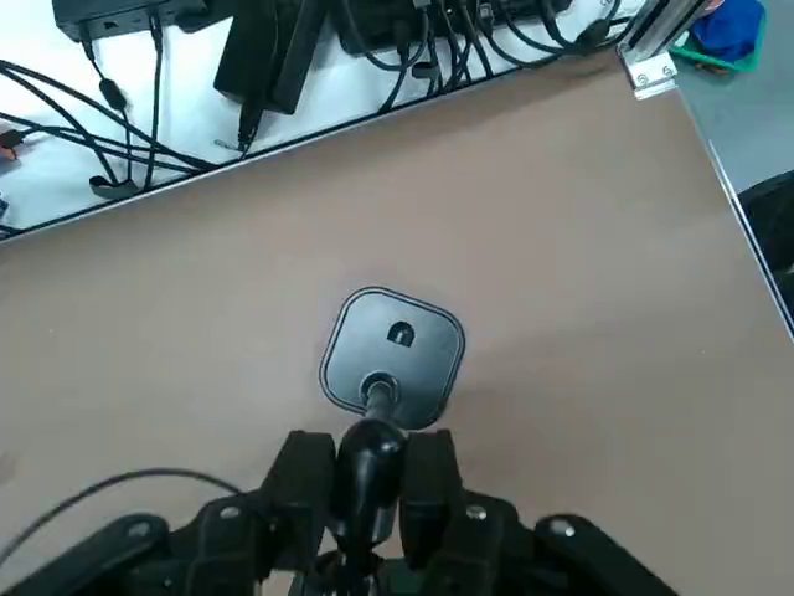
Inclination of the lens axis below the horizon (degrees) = 82°
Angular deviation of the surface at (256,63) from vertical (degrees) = 65°
